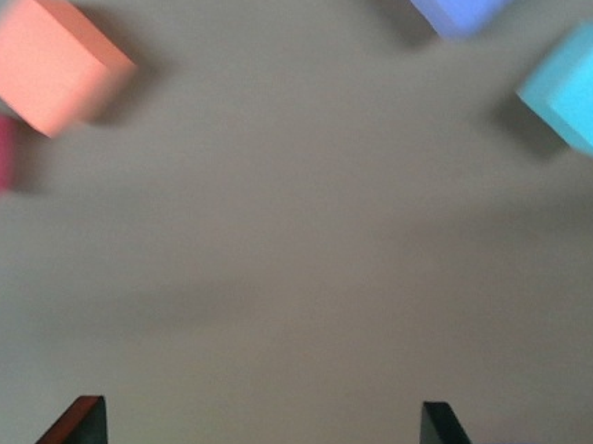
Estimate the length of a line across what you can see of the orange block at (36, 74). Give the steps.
Physical size ≈ 7.7 cm
Edge pixels: (9, 105), (87, 20)
Size in the image = sqrt((87 - 9)^2 + (105 - 20)^2) = 115 px
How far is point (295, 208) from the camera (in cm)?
41.4
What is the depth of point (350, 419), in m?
0.474
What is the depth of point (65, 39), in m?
0.324
